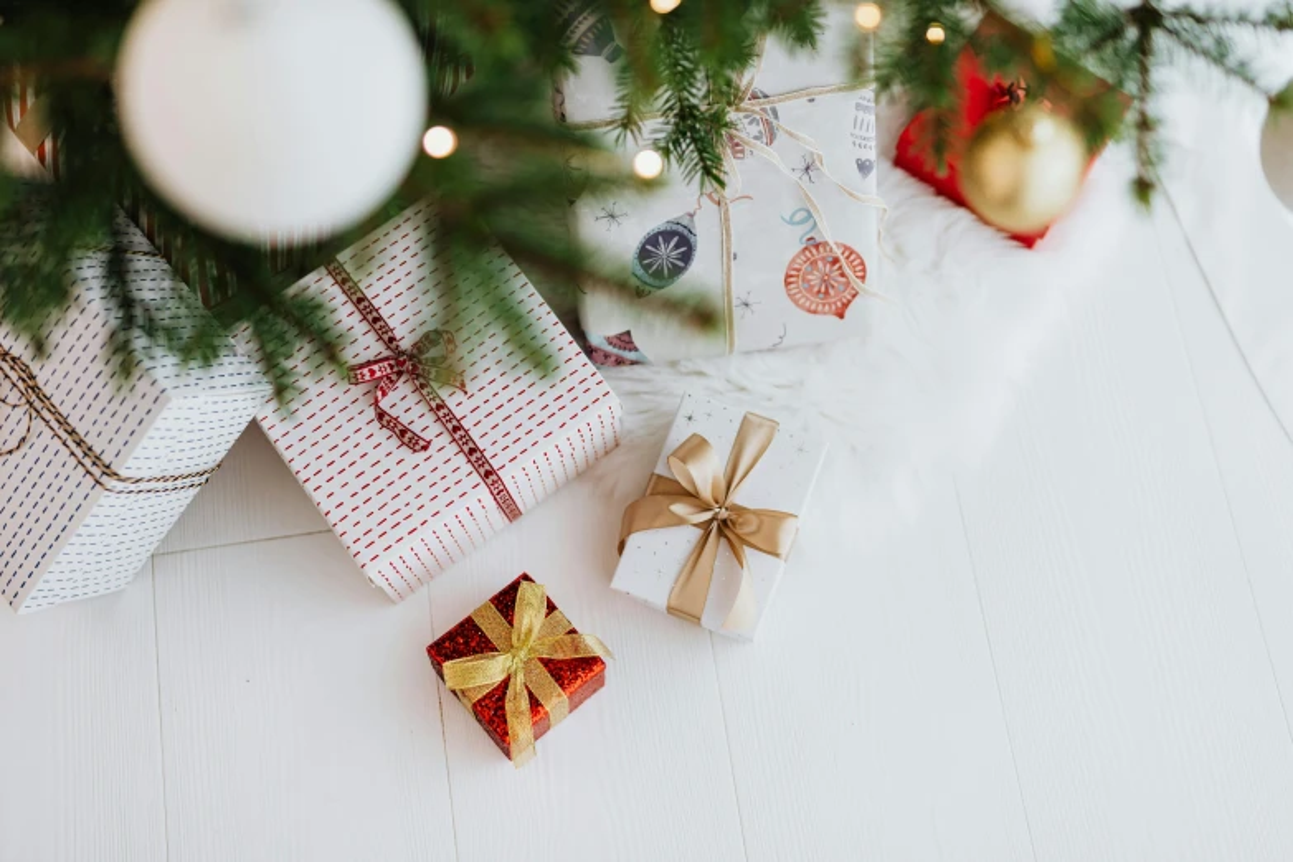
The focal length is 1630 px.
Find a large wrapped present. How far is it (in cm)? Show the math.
Position in the image: (435, 407)
Opposite edges: (408, 595), (428, 205)
Size in pixels = sqrt((428 - 408)^2 + (595 - 205)^2) = 391 px
Physical size ≈ 23.7 cm
Depth = focal length * physical size / size in pixels = 1630 * 23.7 / 391 = 98.8 cm
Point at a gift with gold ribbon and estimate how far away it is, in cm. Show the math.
Position in the image: (717, 517)
Opposite edges: (674, 615), (762, 416)
Size in pixels = sqrt((762 - 674)^2 + (615 - 416)^2) = 218 px
Physical size ≈ 13.7 cm
Depth = focal length * physical size / size in pixels = 1630 * 13.7 / 218 = 102.4 cm
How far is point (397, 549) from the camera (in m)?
0.979
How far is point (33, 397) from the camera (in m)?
0.937
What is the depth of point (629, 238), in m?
1.024
